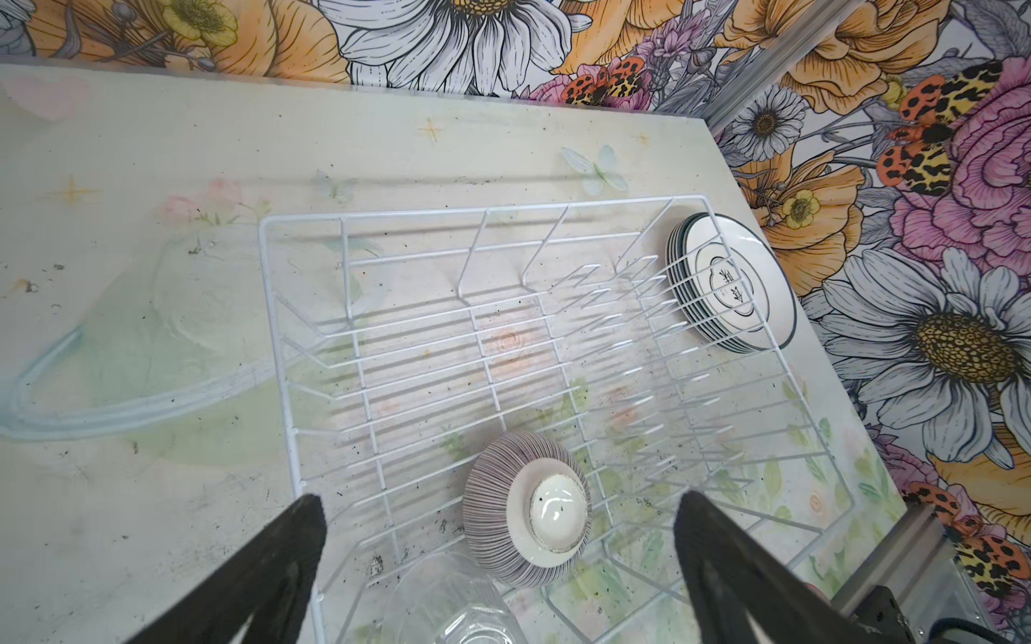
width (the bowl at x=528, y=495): 10 centimeters
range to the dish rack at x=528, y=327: 41 centimeters
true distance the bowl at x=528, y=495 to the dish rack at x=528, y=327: 18 centimeters
